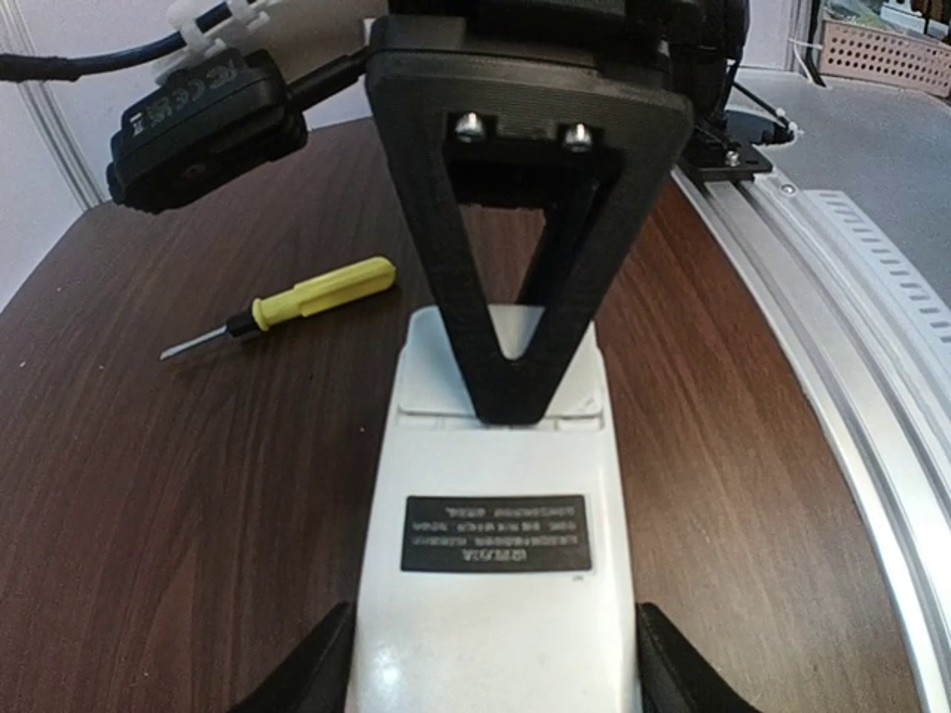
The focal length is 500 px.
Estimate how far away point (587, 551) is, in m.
0.09
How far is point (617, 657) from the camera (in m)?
0.08
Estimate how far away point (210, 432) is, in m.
0.22
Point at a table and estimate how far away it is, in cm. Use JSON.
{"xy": [179, 505], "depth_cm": 19.4}
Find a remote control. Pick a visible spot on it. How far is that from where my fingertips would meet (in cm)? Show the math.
Where the fingertips would meet: pixel (493, 630), depth ≈ 9.3 cm
Remote control: pixel (495, 490), depth ≈ 10.0 cm
Forward = object depth - fingertip depth = 10.0 - 9.3 = 0.7 cm
Right of the fingertips ≈ 0.0 cm
Down from the fingertips ≈ -2.9 cm
Total distance = sqrt(forward^2 + right^2 + down^2) = sqrt(0.7^2 + 0.0^2 + (-2.9)^2) = 3.0 cm
